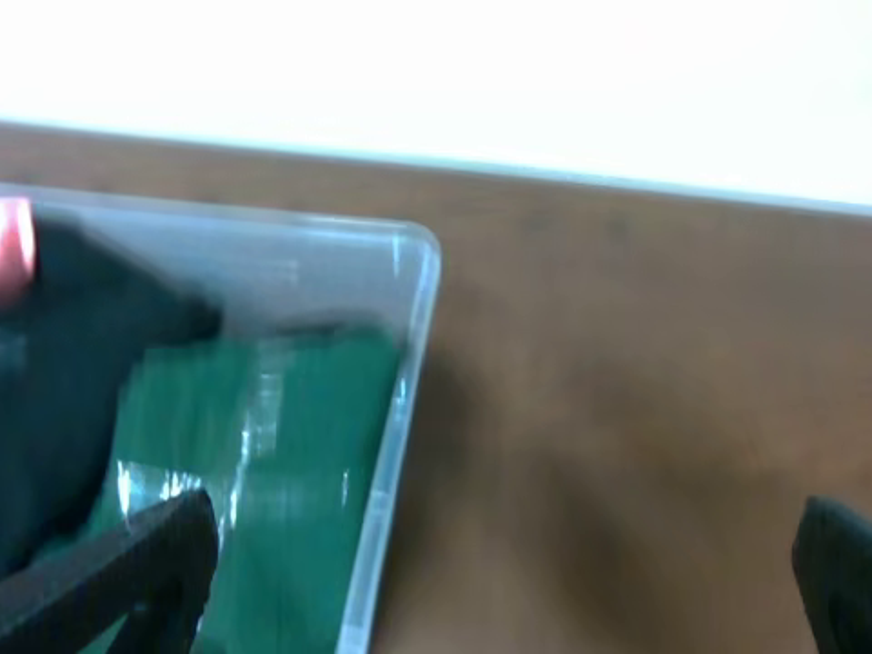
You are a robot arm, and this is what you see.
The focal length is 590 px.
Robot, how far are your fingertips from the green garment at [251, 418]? Around 219 millimetres.
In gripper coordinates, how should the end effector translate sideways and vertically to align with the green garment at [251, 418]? 120 millimetres left, 85 millimetres down.
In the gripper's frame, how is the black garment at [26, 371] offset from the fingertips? 235 millimetres left, 68 millimetres down, 177 millimetres forward.
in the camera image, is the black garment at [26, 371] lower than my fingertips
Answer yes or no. No.
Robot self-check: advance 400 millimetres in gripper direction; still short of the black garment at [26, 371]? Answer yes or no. No.
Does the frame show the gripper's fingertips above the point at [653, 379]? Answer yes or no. No.
